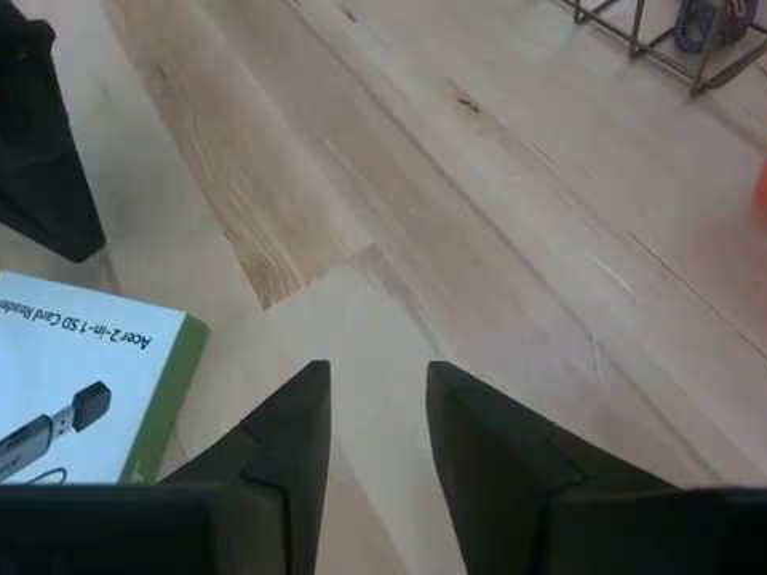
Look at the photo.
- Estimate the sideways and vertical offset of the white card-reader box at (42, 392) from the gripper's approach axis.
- To center the white card-reader box at (42, 392) on the tool axis, the gripper moves 10.5 cm left and 3.5 cm down.
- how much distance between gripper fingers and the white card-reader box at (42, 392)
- Measured from the fingertips, the white card-reader box at (42, 392) is 12.0 cm away.
